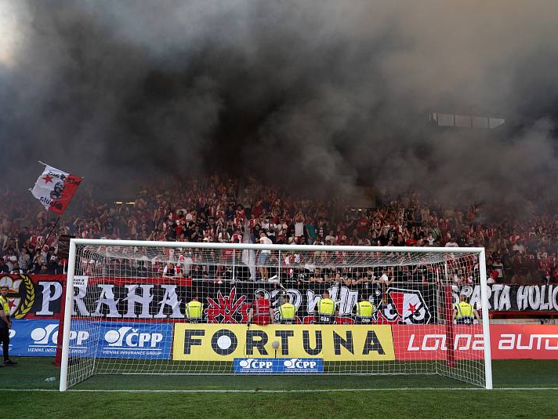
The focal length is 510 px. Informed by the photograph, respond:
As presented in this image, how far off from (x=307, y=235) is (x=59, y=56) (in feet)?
26.7

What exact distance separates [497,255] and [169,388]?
10.8 m

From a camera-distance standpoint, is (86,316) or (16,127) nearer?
(86,316)

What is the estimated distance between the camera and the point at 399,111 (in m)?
16.7

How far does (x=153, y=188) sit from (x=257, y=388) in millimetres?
11285

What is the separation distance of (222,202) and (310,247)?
8.81 m

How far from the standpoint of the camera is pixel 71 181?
10.6 m

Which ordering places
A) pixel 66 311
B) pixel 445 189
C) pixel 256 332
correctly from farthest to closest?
pixel 445 189 > pixel 256 332 > pixel 66 311

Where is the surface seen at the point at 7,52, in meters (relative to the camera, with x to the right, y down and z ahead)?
(-6.77, -3.92, 12.68)

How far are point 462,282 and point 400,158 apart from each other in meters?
8.28

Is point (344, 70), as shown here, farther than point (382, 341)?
Yes

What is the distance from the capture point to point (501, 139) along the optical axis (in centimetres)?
1760

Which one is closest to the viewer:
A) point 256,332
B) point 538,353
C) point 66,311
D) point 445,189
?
point 66,311

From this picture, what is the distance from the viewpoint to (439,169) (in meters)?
18.0

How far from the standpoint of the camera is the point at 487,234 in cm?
1551

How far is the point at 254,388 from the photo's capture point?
6.01m

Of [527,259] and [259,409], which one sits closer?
[259,409]

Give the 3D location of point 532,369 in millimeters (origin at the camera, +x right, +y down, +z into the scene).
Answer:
(3927, 2484, 8069)

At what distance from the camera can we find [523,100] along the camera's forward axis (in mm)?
14867

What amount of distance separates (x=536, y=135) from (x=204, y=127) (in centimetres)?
1086

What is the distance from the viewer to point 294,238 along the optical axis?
1353 cm

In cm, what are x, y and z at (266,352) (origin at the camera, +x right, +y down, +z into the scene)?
(-20, 216, 777)

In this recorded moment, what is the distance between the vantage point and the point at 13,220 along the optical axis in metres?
14.3
